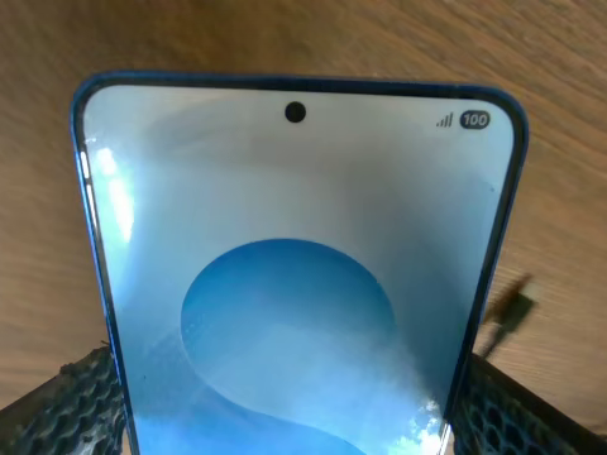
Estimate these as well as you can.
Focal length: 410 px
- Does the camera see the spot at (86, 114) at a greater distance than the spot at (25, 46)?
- no
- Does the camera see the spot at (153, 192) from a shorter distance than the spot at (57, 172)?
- yes
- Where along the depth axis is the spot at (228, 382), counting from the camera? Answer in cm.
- around 9 cm
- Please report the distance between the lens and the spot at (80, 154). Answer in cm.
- around 7 cm
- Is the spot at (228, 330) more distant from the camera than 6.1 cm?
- yes
